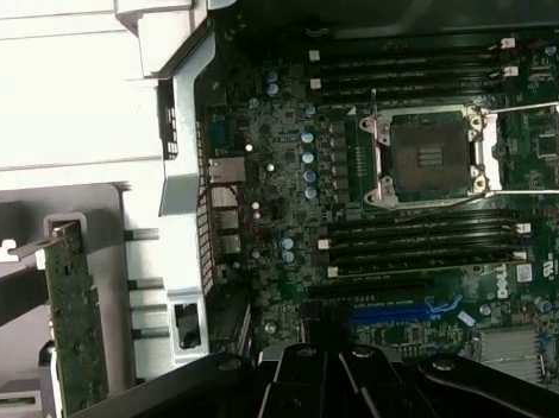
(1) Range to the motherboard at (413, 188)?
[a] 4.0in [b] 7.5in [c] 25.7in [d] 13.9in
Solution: d
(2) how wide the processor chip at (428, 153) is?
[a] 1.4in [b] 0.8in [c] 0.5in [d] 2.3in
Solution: d
